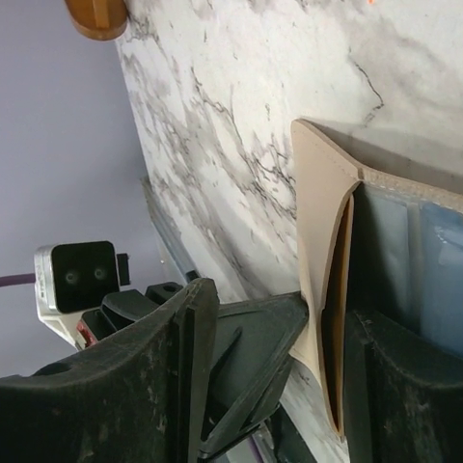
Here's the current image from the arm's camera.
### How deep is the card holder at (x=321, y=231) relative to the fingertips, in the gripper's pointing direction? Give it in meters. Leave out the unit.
0.013

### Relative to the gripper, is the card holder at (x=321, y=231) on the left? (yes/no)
No.

